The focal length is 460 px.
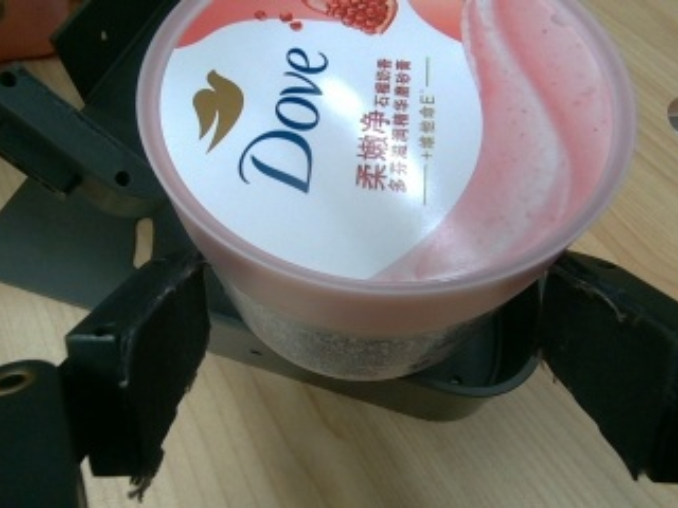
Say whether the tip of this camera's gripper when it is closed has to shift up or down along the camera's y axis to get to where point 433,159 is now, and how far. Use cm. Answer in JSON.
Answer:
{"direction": "up", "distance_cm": 2.1}

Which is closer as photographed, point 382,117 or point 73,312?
point 382,117

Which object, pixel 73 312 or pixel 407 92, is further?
pixel 73 312

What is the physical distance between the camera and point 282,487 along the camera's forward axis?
0.155 metres

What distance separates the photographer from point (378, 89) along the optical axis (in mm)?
77

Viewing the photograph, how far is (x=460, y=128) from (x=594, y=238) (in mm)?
169

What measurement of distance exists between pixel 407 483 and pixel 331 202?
128mm

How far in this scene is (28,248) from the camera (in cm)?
19.1

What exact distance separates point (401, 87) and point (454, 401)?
9.9cm

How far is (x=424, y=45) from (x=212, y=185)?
4.5cm

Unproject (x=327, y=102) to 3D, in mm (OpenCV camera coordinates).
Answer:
(-2, -25, 76)

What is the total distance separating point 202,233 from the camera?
0.067 m

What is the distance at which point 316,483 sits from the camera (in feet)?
0.514

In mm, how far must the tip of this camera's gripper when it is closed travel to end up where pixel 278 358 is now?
60

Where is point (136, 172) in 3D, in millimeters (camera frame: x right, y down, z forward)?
(-42, -17, 94)

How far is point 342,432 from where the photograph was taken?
0.165m

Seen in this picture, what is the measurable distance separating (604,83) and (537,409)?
134mm

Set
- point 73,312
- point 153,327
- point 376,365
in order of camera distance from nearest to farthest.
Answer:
point 153,327
point 376,365
point 73,312

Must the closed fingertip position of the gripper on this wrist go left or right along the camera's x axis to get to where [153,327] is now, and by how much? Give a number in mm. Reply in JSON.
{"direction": "left", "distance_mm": 33}

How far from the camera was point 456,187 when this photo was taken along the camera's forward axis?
7.0cm

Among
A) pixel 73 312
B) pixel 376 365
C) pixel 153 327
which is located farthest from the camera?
pixel 73 312

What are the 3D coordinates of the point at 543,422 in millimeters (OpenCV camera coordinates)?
(76, 62, 171)

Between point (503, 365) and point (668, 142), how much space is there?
0.169 metres

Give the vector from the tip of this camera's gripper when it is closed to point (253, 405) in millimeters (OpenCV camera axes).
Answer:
(-37, 49, 55)

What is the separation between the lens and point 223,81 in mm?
77

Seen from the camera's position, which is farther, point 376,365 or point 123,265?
point 123,265

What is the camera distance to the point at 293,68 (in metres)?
0.078
